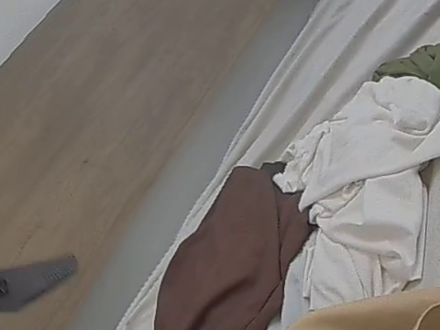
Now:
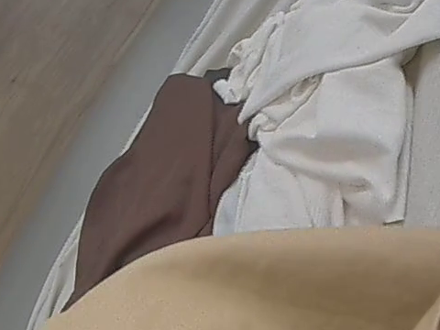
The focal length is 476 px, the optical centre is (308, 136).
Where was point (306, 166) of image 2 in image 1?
[355, 243]
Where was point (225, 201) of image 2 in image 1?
[293, 267]
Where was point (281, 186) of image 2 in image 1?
[338, 257]
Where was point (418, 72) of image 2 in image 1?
[430, 178]
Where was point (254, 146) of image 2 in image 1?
[313, 227]
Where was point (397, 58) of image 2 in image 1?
[416, 168]
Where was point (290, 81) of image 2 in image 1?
[340, 182]
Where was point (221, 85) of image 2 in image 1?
[279, 177]
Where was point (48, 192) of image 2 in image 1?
[112, 259]
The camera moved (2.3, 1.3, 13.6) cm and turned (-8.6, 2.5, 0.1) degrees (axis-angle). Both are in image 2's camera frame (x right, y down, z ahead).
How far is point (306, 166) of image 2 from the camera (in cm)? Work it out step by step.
Match in image 1: (355, 243)
Lens distortion: small
Without the rotation = (355, 243) rotated by (8.6, -2.5, -0.1) degrees = (333, 170)
Parallax in x = 333 - 306 = 27 px
Pixels from centre = 333 - 308 = 25 px
Depth = (focal length · move right - pixels from centre · move ahead) / parallax = (476 · 2.3 - 25 · 13.6) / 27 = (1094.8 - 340) / 27 = 754.8 / 27 = 28.0 cm
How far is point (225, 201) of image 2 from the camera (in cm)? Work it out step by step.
Match in image 1: (293, 267)
Lens distortion: small
Without the rotation = (293, 267) rotated by (8.6, -2.5, -0.1) degrees = (273, 193)
Parallax in x = 273 - 225 = 48 px
Pixels from centre = 273 - 308 = -35 px
Depth = (focal length · move right - pixels from centre · move ahead) / parallax = (476 · 2.3 - (-35) · 13.6) / 48 = (1094.8 - (-476)) / 48 = 1570.8 / 48 = 32.7 cm
